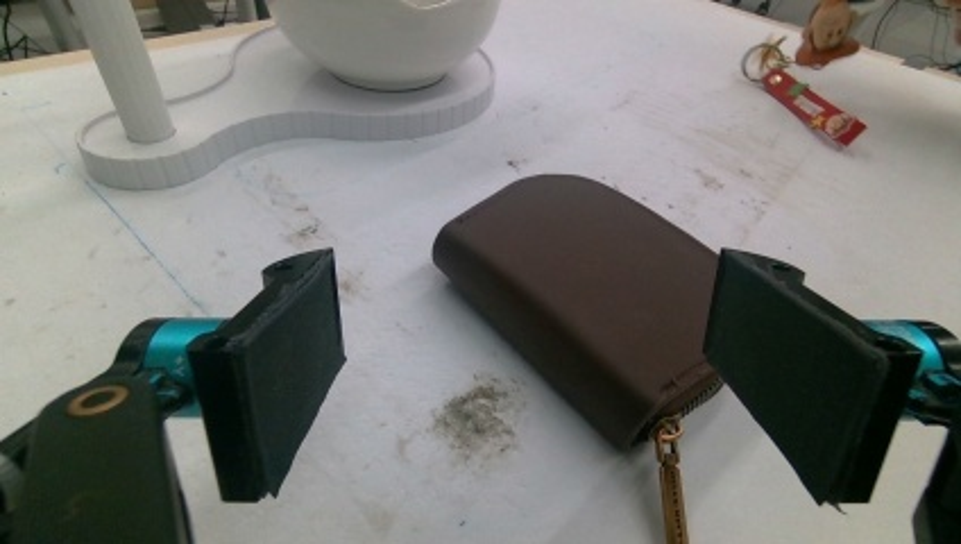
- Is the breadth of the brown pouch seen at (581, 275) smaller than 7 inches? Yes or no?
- Yes.
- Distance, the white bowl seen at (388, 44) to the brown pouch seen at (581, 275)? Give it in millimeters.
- Around 166 millimeters, point to point.
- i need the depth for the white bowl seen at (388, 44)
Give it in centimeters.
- Estimated at 25.5 centimeters.
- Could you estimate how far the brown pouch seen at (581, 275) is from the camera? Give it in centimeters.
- Somewhere near 17.7 centimeters.
